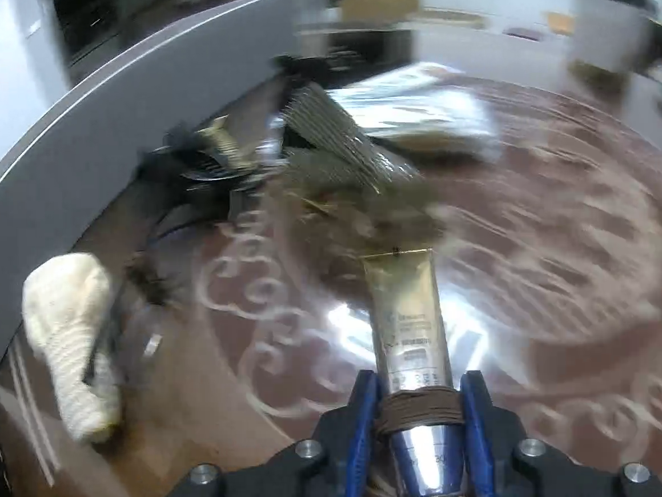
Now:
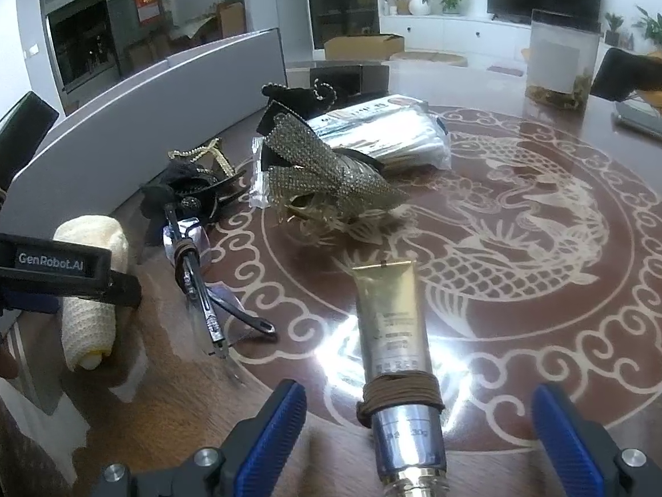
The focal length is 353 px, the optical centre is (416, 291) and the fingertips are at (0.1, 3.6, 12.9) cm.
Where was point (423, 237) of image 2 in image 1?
[467, 250]
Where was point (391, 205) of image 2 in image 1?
[427, 203]
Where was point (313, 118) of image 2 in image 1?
[335, 92]
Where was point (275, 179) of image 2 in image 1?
[295, 166]
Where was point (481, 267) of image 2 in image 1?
[535, 293]
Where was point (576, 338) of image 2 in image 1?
[634, 383]
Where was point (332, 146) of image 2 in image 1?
[361, 127]
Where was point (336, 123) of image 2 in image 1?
[361, 99]
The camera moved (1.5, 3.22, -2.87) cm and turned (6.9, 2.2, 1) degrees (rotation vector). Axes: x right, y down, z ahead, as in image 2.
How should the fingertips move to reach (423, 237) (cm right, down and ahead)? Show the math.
Same point in image 1: (467, 250)
Lens distortion: small
Without the rotation = (467, 250) rotated by (-6.9, -2.2, -1) degrees = (453, 292)
Parallax in y = 292 - 237 = 55 px
Pixels from centre = 292 - 291 = 1 px
Depth = (focal length * move down - pixels from centre * move ahead) / parallax = (353 * 3.22 - 1 * (-2.87)) / 55 = (1136.66 - (-2.87)) / 55 = 1139.53 / 55 = 20.7 cm
Right of the camera = (x - centre x) * depth / focal length = (423 - 416) * 20.7 / 353 = 0.4 cm
Down from the camera = (y - centre y) * depth / focal length = (237 - 291) * 20.7 / 353 = -3.2 cm
Offset = (right, down, depth) - fingertips = (0.4, -3.2, 20.7) - (0.1, 3.6, 12.9) = (0.3, -6.8, 7.8) cm
Between the fingers? no
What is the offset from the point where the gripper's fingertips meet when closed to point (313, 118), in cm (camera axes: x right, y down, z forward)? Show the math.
Same point in image 1: (335, 92)
Lens distortion: large, but it mostly cancels out here
Without the rotation = (335, 92) rotated by (-6.9, -2.2, -1) degrees = (323, 145)
Parallax in y = 145 - 118 = 27 px
Pixels from centre = 145 - 291 = -146 px
Depth = (focal length * move down - pixels from centre * move ahead) / parallax = (353 * 3.22 - (-146) * (-2.87)) / 27 = (1136.66 - 419.02) / 27 = 717.64 / 27 = 26.6 cm
Right of the camera: about -8.8 cm
Down from the camera: about -14.7 cm
Offset = (right, down, depth) - fingertips = (-8.8, -14.7, 26.6) - (0.1, 3.6, 12.9) = (-8.9, -18.3, 13.7) cm
Between the fingers? no
